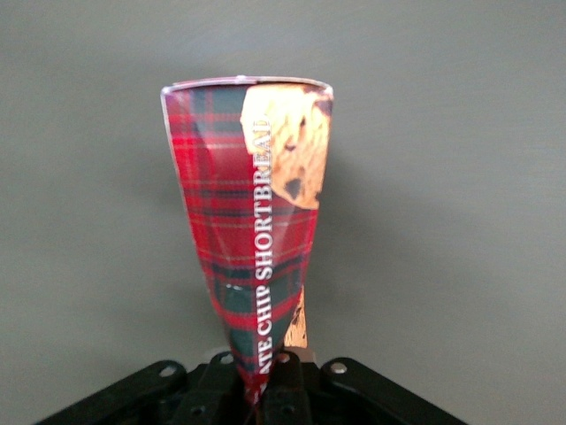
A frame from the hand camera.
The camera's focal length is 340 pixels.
### How far back from the lens is the box at [247, 204], in mm?
82

### In this picture, how far from the camera is the point at [470, 339], in mm?
255

### Depth of the point at [299, 412] from the viewer, in mm?
83

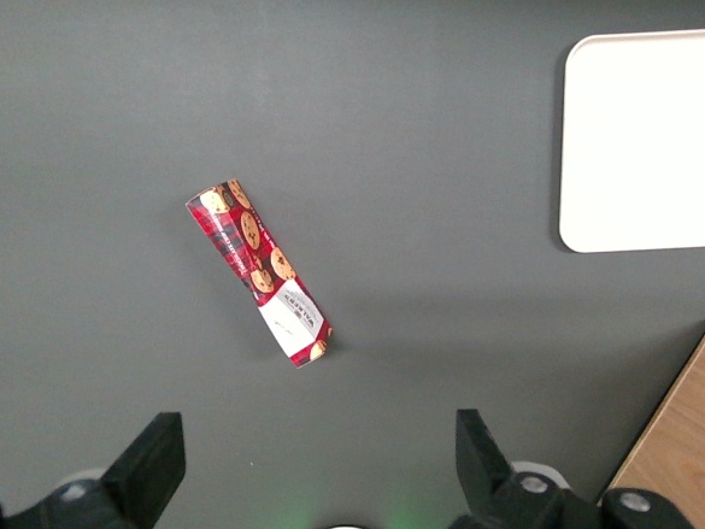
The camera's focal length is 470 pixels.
### How far back from the lens is the point at [292, 225], in mm?
618

### In this picture, how far from the camera is the point at [151, 410], in mm?
670

### Depth of the red cookie box at [259, 270] from the viewer, in mm?
560

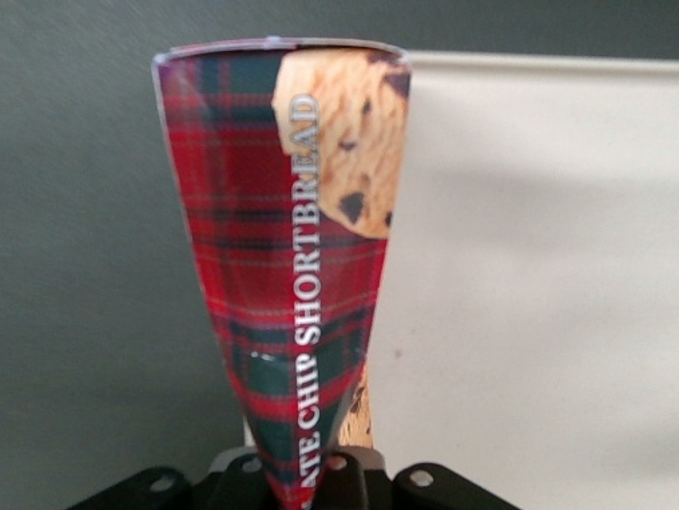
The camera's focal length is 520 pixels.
### How far back from the lens is the red cookie box at [290, 271], in mm?
99

### In this picture, how far from the camera is the point at [525, 131], in mm?
224

### Depth of the tray at [576, 324] from the viewer, in mm?
248

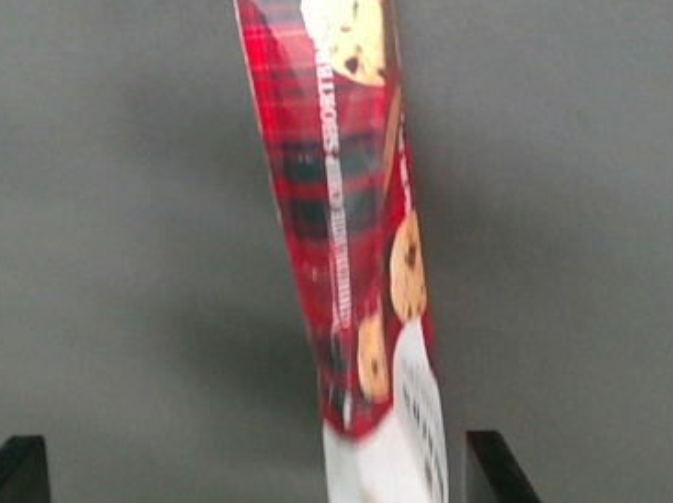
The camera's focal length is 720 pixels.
### How far back from the lens is the box at [344, 215], in mm?
213

### In this picture, how far from the camera is the point at [530, 393], in mm?
334

### Depth of the point at [153, 153] from the viewer, in mm?
293

